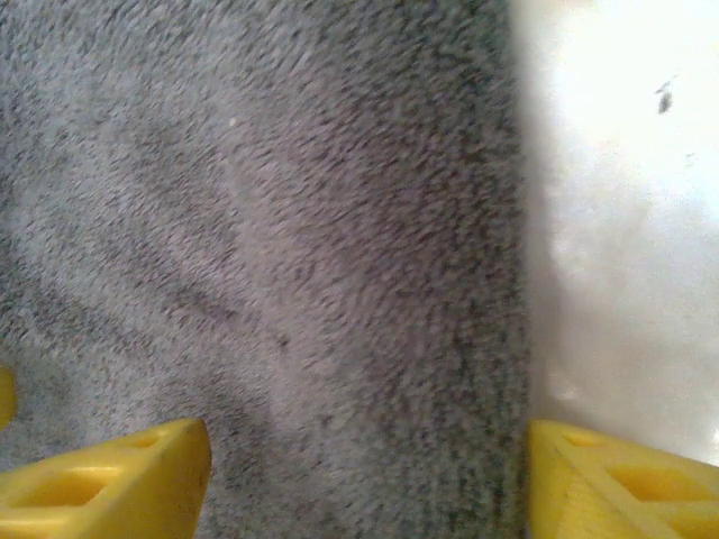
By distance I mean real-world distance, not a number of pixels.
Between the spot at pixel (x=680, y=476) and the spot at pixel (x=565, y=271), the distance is 2 inches.
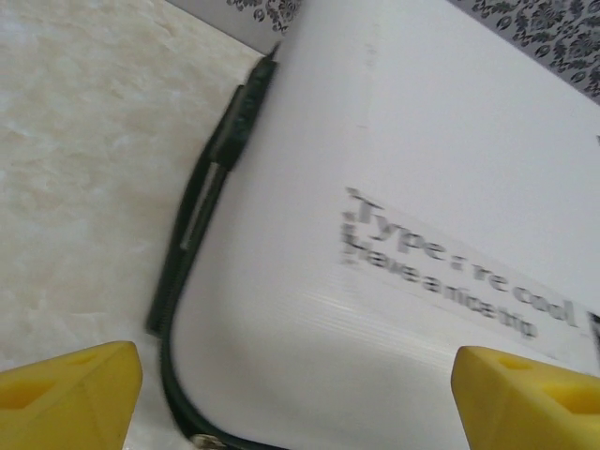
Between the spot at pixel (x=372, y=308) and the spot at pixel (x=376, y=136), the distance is 3 inches.
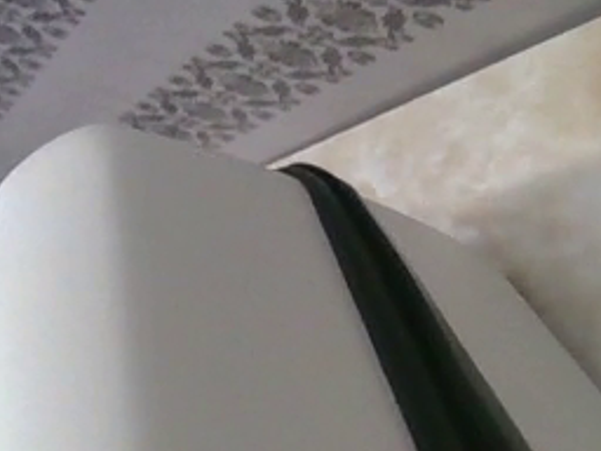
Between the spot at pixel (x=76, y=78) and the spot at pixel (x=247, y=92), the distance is 5 inches.
